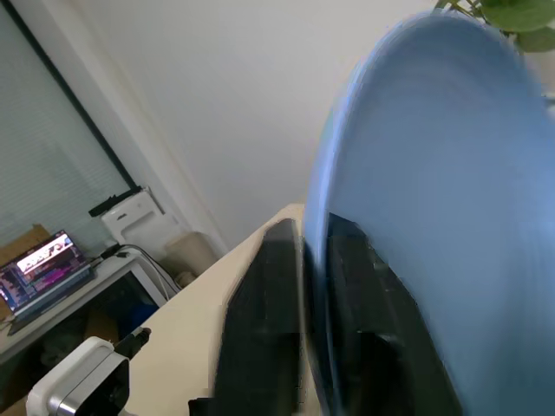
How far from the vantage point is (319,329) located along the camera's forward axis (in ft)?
0.24

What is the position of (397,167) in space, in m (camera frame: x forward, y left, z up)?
(0.125, -0.046, 0.015)

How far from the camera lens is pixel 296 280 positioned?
0.07 meters

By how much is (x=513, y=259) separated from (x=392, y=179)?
9.6 cm

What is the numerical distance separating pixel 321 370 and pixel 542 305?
150mm

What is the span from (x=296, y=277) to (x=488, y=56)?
135mm

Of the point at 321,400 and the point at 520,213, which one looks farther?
the point at 520,213

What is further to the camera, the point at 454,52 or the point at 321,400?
the point at 454,52

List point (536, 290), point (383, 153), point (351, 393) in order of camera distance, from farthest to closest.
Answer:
point (536, 290) → point (383, 153) → point (351, 393)

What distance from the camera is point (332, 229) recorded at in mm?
79

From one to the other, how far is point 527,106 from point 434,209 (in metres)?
0.07

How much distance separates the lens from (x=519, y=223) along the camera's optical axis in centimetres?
17.3

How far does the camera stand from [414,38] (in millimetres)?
112

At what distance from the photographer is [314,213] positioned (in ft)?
0.26

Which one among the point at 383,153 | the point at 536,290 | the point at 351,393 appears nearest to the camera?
the point at 351,393

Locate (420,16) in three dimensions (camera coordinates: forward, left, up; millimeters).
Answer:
(104, -45, 59)

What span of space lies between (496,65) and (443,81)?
3.1 cm

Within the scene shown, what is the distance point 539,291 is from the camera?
0.17m

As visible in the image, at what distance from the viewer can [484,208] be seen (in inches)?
6.38

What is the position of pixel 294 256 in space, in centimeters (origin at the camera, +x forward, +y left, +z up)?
(7.2, -0.4, -1.0)

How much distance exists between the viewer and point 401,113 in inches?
4.87

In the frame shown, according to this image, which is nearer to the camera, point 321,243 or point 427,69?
point 321,243

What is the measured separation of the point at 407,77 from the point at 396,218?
0.165 ft
